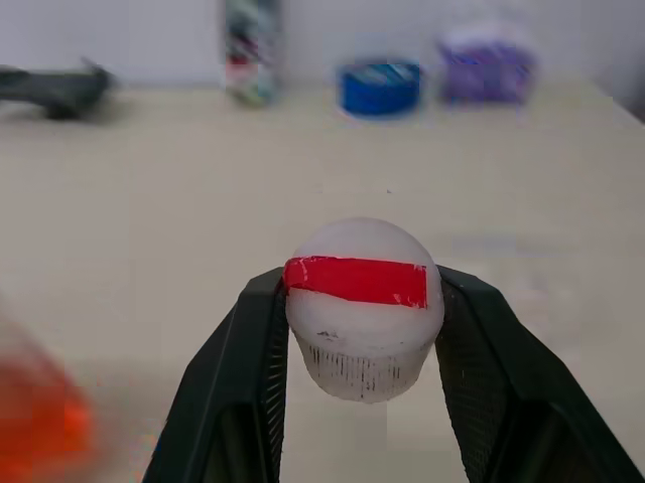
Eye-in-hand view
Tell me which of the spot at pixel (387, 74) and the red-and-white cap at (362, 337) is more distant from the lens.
The spot at pixel (387, 74).

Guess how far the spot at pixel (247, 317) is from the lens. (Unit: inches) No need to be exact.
About 3 in.

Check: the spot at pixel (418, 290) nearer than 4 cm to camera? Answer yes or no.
No.

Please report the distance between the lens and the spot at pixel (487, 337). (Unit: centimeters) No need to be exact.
About 7 cm.

